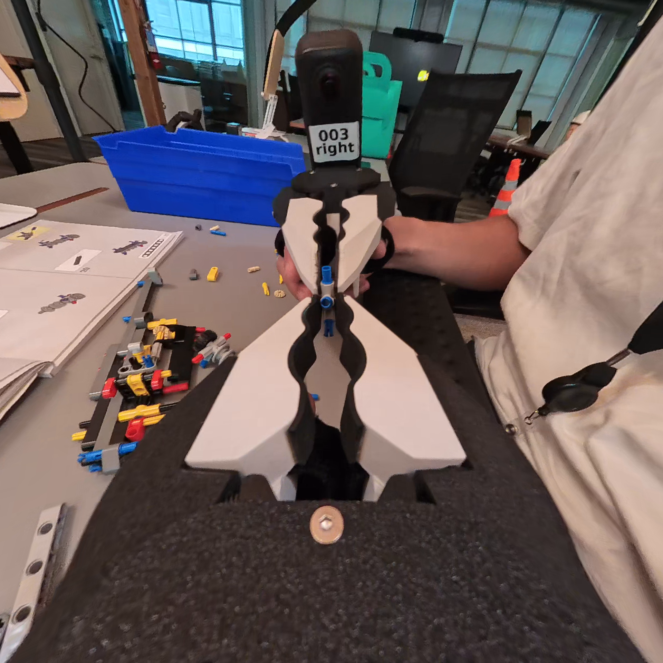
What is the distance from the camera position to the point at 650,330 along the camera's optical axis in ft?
0.567

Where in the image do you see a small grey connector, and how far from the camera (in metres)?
(326, 289), 0.143 metres

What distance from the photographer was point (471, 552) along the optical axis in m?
0.046

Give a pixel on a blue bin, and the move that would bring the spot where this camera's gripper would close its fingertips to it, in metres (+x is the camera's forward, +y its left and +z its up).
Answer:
(201, 179), offset (0.276, 0.201, 0.219)

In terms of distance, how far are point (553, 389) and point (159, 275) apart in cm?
38.2

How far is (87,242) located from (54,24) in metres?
5.623

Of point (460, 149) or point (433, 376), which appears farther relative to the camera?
point (460, 149)

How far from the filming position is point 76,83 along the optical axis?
3727 mm

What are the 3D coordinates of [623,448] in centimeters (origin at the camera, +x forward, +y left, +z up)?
(18.4, -19.2, -7.7)

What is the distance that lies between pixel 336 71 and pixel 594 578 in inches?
14.80

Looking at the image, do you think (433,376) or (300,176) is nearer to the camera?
(433,376)

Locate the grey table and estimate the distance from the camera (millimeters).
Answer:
[222, 251], 394 millimeters

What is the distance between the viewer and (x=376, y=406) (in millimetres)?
78

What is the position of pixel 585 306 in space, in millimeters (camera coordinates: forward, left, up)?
(228, -208, 20)

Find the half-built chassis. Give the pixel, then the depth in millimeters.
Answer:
(140, 387), 190 millimeters

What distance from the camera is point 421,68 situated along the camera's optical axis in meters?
4.483

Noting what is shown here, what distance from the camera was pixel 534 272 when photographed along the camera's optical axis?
278 mm

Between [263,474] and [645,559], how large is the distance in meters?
0.235

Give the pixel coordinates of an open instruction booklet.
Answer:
(64, 287)

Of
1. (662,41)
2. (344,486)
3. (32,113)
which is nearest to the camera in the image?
(344,486)

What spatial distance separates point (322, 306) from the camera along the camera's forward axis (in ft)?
0.462

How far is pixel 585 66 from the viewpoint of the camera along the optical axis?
492.6cm
